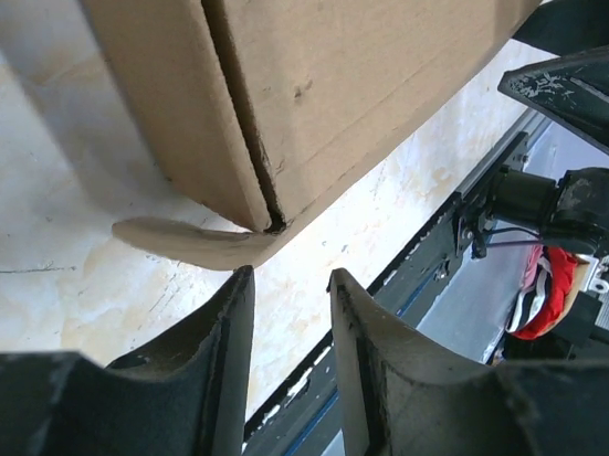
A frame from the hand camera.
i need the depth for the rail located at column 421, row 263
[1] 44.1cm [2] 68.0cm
[1] 44.1cm
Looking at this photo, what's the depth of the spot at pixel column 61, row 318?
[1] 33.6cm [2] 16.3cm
[2] 16.3cm
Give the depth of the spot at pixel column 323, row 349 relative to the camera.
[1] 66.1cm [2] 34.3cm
[2] 34.3cm
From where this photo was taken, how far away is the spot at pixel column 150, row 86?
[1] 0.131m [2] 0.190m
[1] 0.131m
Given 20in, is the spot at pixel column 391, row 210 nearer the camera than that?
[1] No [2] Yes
[2] Yes
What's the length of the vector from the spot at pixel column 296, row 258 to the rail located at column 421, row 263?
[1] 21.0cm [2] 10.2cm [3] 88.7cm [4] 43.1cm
[1] 21.0cm
